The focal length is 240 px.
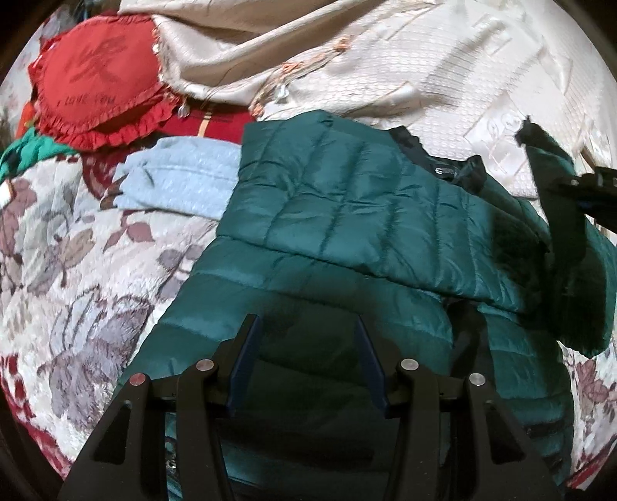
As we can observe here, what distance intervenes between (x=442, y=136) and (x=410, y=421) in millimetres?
391

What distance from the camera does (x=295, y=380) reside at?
122 millimetres

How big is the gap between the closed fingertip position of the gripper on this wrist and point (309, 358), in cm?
2.4

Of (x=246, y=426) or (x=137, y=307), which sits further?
(x=137, y=307)

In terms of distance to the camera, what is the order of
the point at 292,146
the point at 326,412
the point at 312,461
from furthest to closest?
1. the point at 292,146
2. the point at 326,412
3. the point at 312,461

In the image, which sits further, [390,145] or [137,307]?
[390,145]

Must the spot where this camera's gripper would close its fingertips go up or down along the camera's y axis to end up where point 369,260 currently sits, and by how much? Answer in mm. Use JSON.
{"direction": "up", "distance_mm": 34}

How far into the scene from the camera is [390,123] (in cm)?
30.5

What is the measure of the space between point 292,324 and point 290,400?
0.159 ft

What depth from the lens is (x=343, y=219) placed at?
202mm

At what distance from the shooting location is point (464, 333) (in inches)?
6.27

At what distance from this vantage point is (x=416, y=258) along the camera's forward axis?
185 millimetres

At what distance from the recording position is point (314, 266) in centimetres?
18.2

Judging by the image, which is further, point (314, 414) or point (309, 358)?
point (309, 358)

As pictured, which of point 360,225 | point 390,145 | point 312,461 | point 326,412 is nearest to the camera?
point 312,461

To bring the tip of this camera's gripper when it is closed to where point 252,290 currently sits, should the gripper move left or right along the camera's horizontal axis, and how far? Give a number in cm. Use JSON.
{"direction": "left", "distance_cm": 3.8}

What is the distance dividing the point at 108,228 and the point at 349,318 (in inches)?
11.77

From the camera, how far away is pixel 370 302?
0.167 m

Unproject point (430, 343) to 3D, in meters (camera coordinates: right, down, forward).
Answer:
(0.090, 0.062, 0.151)

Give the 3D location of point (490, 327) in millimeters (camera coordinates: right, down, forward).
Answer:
(172, 65, 169)

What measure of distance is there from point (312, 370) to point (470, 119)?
44.0 cm

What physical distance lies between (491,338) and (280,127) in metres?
0.306

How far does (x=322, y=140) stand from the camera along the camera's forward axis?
23.7cm

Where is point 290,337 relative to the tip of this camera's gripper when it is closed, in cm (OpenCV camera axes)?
(-1.0, 1.3, 0.9)

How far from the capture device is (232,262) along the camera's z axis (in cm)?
17.2

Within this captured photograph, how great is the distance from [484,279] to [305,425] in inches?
8.06

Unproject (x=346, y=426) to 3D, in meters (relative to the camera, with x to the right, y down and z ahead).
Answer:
(0.021, 0.092, 0.106)
